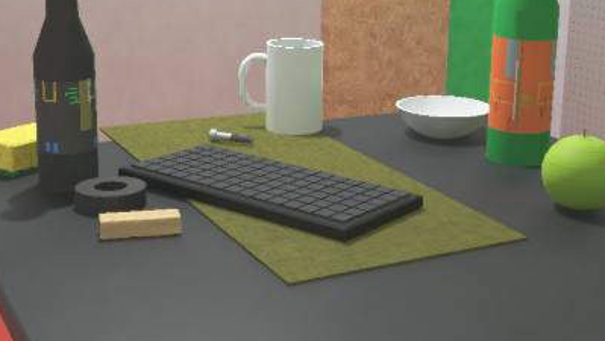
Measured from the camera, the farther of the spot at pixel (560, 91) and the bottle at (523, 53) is the spot at pixel (560, 91).
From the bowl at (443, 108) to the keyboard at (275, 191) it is 0.43 meters.
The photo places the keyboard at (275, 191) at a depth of 1.00 meters.
